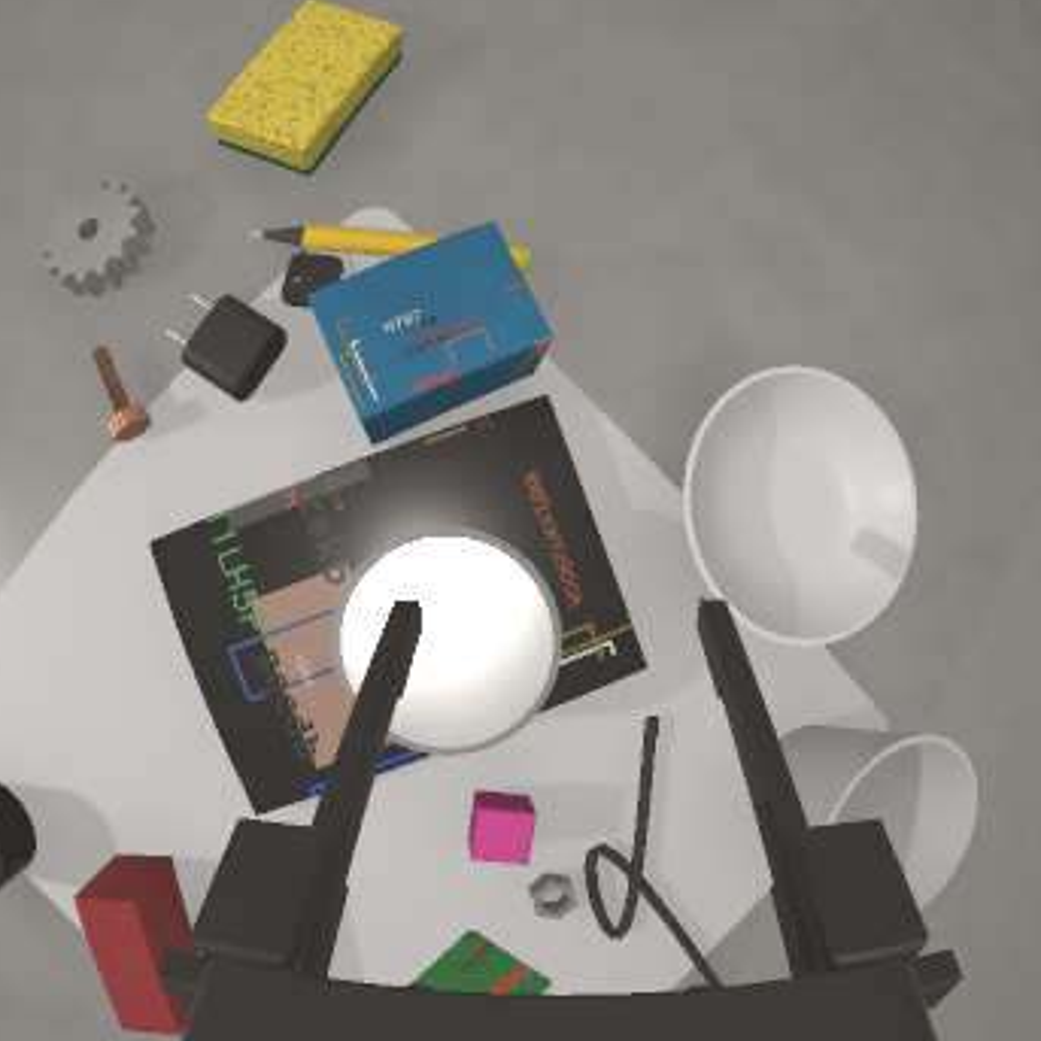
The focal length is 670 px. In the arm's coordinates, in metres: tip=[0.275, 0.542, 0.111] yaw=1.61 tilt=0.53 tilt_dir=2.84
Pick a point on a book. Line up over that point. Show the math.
Book: at (305, 547)
Spot straight below the gripper: (524, 598)
Offset right in the picture ≈ -0.086 m
Offset up in the picture ≈ 0.018 m
Picture right, in the arm's axes = (cos(yaw), sin(yaw)) = (cos(1.61), sin(1.61)) = (-0.039, 0.999)
Picture up, in the arm's axes = (-sin(yaw), cos(yaw)) = (-0.999, -0.039)
Move = offset right × picture right + offset up × picture up = -0.086 × (-0.039, 0.999) + 0.018 × (-0.999, -0.039) = (-0.015, -0.087) m
Goal = tip + move = (0.275, 0.542) + (-0.015, -0.087) = (0.260, 0.455) m
Distance to move = √((-0.015)² + (-0.087)²) = 0.088 m
Lined up before moving (within 0.02 m)? 0.088 ≥ 0.02, so no
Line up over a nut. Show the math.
Nut: at (544, 887)
Spot straight below the gripper: (524, 598)
Offset right in the picture ≈ 0.013 m
Offset up in the picture ≈ -0.136 m
Picture right, in the arm's axes = (cos(yaw), sin(yaw)) = (cos(1.61), sin(1.61)) = (-0.039, 0.999)
Picture up, in the arm's axes = (-sin(yaw), cos(yaw)) = (-0.999, -0.039)
Move = offset right × picture right + offset up × picture up = 0.013 × (-0.039, 0.999) + (-0.136) × (-0.999, -0.039) = (0.135, 0.018) m
Goal = tip + move = (0.275, 0.542) + (0.135, 0.018) = (0.410, 0.560) m
Distance to move = √(0.135² + 0.018²) = 0.136 m
Lined up before moving (within 0.02 m)? 0.136 ≥ 0.02, so no
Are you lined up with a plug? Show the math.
Plug: at (232, 347)
Spot straight below the gripper: (524, 598)
Offset right in the picture ≈ -0.119 m
Offset up in the picture ≈ 0.100 m
Picture right, in the arm's axes = (cos(yaw), sin(yaw)) = (cos(1.61), sin(1.61)) = (-0.039, 0.999)
Picture up, in the arm's axes = (-sin(yaw), cos(yaw)) = (-0.999, -0.039)
Move = offset right × picture right + offset up × picture up = -0.119 × (-0.039, 0.999) + 0.100 × (-0.999, -0.039) = (-0.095, -0.123) m
Goal = tip + move = (0.275, 0.542) + (-0.095, -0.123) = (0.180, 0.419) m
Distance to move = √((-0.095)² + (-0.123)²) = 0.155 m
Lined up (within 0.02 m)? 0.155 ≥ 0.02, so no
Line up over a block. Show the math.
Block: at (502, 827)
Spot straight below the gripper: (524, 598)
Offset right in the picture ≈ -0.008 m
Offset up in the picture ≈ -0.097 m
Picture right, in the arm's axes = (cos(yaw), sin(yaw)) = (cos(1.61), sin(1.61)) = (-0.039, 0.999)
Picture up, in the arm's axes = (-sin(yaw), cos(yaw)) = (-0.999, -0.039)
Move = offset right × picture right + offset up × picture up = -0.008 × (-0.039, 0.999) + (-0.097) × (-0.999, -0.039) = (0.097, -0.004) m
Goal = tip + move = (0.275, 0.542) + (0.097, -0.004) = (0.372, 0.538) m
Distance to move = √(0.097² + (-0.004)²) = 0.097 m
Lined up before moving (within 0.02 m)? 0.097 ≥ 0.02, so no
